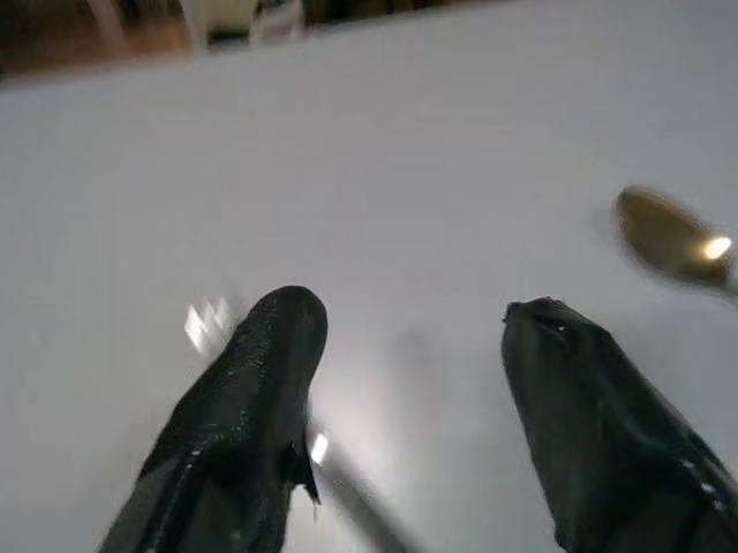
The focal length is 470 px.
- sensor-to-spot at 279,315 distance (m): 0.086
- depth of the spot at 526,348 (m): 0.091
- the spot at 288,350 distance from lens (m): 0.075
